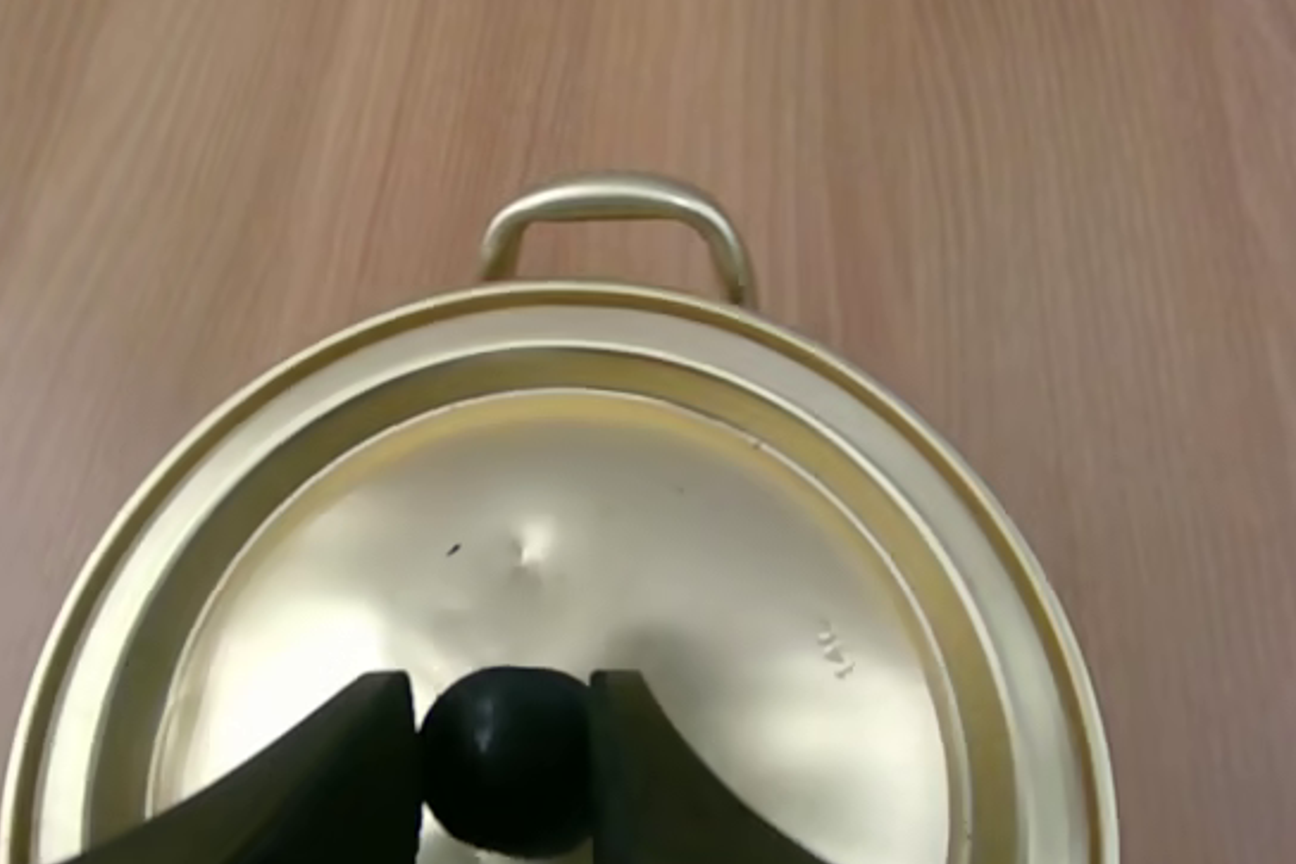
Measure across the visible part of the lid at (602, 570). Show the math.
Actual span ≈ 15.2 cm
Opposite edges: (135, 499), (1074, 643)
Span in pixels = sqrt((1074 - 135)^2 + (643 - 499)^2) = 950 px
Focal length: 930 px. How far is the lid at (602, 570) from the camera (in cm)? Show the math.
Distance = focal length * actual span / span in pixels = 930 * 15.2 / 950 = 14.9 cm
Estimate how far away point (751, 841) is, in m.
0.075
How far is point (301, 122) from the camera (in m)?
0.297
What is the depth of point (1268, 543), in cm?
22.5
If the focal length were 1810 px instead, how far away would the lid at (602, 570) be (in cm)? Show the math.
Distance = focal length * actual span / span in pixels = 1810 * 15.2 / 950 = 29.0 cm
